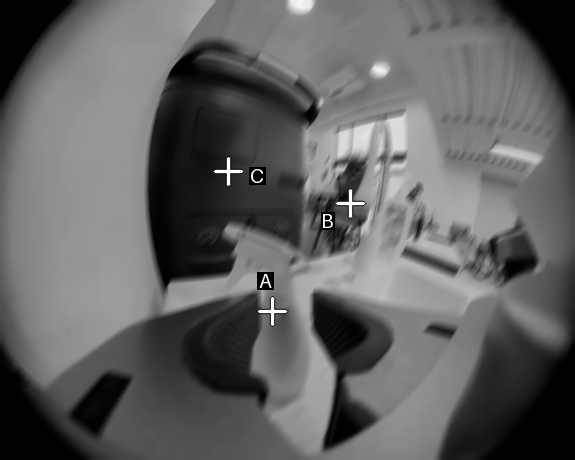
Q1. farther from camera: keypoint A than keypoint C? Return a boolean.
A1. false

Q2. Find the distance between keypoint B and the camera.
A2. ~132.9 cm

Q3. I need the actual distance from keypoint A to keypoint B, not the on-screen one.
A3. ~144.1 cm

